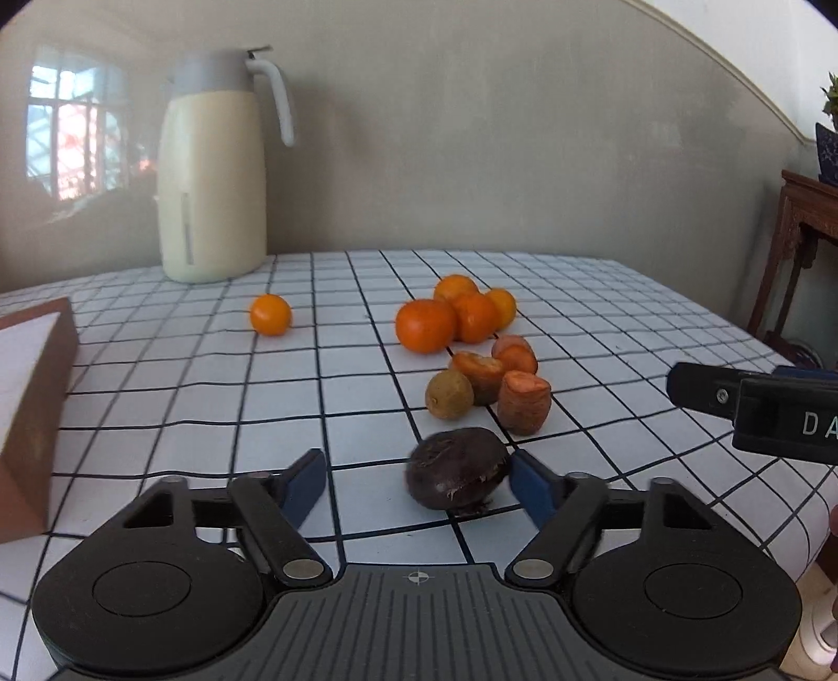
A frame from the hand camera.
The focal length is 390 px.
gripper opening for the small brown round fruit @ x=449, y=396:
25mm.
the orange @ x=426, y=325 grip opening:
41mm.
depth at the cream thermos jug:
325mm.
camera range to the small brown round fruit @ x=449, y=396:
201mm.
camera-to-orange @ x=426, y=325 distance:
260mm.
